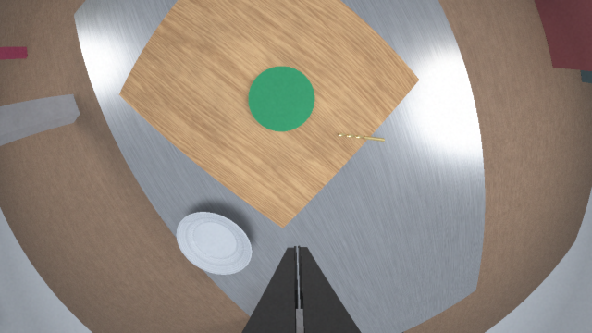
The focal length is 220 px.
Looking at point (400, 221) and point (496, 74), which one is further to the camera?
point (496, 74)

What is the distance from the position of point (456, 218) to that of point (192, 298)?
1.65m

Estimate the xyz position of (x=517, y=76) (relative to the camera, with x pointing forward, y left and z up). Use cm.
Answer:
(84.8, -145.9, 59.4)

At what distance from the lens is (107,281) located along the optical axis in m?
1.29

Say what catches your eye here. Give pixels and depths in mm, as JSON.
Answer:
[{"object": "coaster", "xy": [281, 98], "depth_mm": 308}, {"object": "plate", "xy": [213, 244], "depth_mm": 386}]

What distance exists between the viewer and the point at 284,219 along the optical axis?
1.228 ft

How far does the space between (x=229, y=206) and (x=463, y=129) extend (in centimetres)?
45.6

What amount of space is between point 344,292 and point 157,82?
1.846 ft

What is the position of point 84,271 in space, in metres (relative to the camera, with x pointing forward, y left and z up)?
(1.271, 2.043, -1.015)

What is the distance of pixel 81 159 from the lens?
0.94m

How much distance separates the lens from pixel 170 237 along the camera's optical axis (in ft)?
3.65

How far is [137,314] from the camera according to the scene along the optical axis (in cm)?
142.8

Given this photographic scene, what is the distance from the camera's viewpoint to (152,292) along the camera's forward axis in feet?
4.24

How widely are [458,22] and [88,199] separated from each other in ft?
8.12

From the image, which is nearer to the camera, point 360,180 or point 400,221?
point 360,180

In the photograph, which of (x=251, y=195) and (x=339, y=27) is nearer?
(x=339, y=27)

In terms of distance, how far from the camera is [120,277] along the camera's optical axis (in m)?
1.25

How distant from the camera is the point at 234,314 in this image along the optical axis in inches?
53.03
